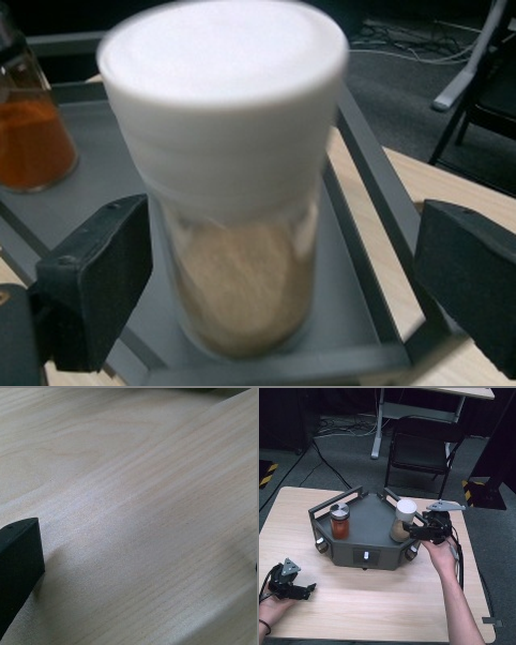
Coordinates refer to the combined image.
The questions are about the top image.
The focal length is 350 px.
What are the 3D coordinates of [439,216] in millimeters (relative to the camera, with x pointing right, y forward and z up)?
(43, 83, -6)

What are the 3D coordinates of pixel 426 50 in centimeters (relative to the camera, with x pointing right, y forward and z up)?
(112.8, 235.6, 95.6)

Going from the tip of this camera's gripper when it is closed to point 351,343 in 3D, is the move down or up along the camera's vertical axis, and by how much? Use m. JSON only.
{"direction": "down", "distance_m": 0.064}

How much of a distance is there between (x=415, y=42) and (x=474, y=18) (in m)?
0.460

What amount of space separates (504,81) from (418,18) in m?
1.986

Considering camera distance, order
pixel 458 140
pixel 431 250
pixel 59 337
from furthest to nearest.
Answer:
pixel 458 140
pixel 431 250
pixel 59 337

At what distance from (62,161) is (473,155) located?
1.665 m

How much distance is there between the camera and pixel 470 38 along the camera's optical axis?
2424mm

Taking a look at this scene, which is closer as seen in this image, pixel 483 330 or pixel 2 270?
pixel 483 330

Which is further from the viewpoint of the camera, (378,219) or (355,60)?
(355,60)

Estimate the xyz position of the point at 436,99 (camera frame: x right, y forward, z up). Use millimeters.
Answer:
(985, 1949, 522)

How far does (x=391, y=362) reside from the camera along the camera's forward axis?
0.142 metres

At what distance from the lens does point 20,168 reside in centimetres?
20.4

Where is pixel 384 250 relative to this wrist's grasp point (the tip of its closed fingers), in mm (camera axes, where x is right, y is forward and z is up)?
(111, 216, -47)

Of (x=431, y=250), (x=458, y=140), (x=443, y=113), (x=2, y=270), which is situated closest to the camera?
(x=431, y=250)

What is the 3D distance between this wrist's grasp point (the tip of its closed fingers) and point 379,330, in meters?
0.094

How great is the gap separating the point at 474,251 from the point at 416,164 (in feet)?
1.211

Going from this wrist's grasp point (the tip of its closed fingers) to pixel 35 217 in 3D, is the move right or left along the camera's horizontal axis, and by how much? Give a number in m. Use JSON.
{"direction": "left", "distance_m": 0.139}

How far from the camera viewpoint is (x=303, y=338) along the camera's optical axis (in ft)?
0.545

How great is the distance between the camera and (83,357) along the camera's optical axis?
63 millimetres

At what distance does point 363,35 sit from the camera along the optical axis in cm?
254.5

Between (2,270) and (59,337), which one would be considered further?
(2,270)

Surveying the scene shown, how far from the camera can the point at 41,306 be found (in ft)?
0.200

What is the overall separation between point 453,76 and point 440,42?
1.376 ft

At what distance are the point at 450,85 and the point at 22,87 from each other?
87.08 inches

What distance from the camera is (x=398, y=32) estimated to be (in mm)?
2536

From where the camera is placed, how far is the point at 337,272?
7.47 inches
